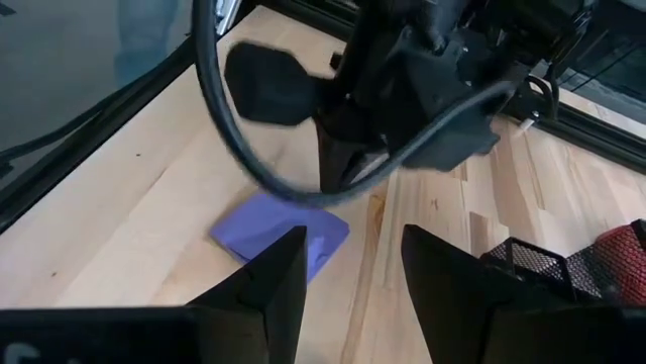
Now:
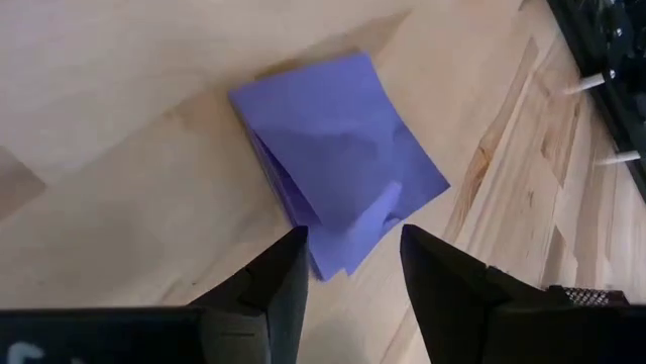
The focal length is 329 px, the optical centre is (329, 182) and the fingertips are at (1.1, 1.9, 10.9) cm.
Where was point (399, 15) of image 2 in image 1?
[274, 160]
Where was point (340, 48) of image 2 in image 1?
[254, 188]
